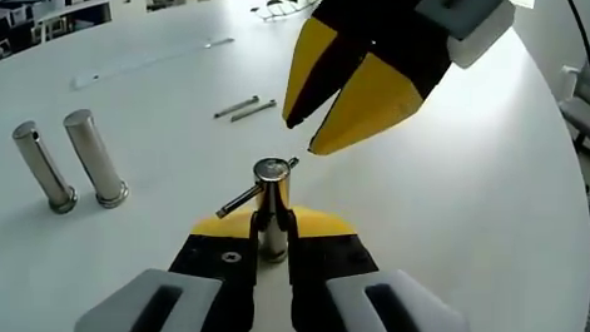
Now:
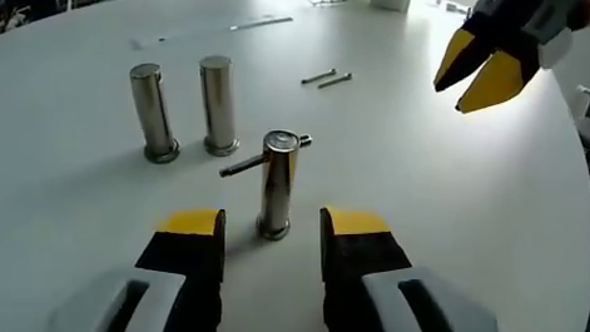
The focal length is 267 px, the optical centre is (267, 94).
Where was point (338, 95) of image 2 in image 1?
[254, 128]
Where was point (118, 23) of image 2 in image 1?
[68, 60]
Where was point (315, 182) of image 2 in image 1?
hidden
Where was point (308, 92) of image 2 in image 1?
[220, 127]
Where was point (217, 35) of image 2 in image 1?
[151, 67]
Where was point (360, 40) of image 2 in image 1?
hidden
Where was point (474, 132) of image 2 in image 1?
[427, 155]
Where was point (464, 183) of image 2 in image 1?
[399, 233]
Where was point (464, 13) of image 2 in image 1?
hidden
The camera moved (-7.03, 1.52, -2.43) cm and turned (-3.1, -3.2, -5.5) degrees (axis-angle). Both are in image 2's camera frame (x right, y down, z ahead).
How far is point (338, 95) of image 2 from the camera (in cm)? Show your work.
Match in image 1: (254, 128)
Lens distortion: small
With the camera's turn undone = (254, 128) rotated by (3.1, 3.2, 5.5) degrees = (266, 113)
Shift in x = 266 − 338 = -72 px
Pixels from centre = 266 − 267 = -1 px
Depth = (focal length × move right − pixels from centre × move ahead) ÷ shift = (267 × (-7.03) − (-1) × (-2.43)) ÷ (-72) = (-1877.01 − 2.43) ÷ (-72) = -1879.44 ÷ (-72) = 26.1 cm
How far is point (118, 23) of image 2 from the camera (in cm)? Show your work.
Match in image 1: (68, 60)
Lens distortion: too large to triangulate
Depth by eye ≈ 48.6 cm
